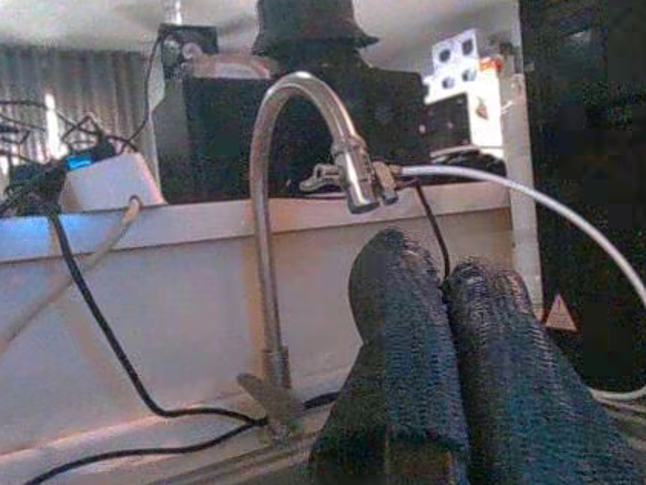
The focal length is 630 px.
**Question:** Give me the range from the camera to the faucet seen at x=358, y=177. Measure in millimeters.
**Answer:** around 443 millimeters

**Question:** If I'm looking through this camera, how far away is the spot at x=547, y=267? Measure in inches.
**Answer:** around 26.5 inches

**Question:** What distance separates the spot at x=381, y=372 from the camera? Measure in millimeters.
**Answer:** around 66 millimeters

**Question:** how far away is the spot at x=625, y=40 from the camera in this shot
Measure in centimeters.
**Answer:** around 55.7 centimeters

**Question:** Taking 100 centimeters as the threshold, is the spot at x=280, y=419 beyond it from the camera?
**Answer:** nope

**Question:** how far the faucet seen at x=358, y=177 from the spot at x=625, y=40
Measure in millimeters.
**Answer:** around 316 millimeters

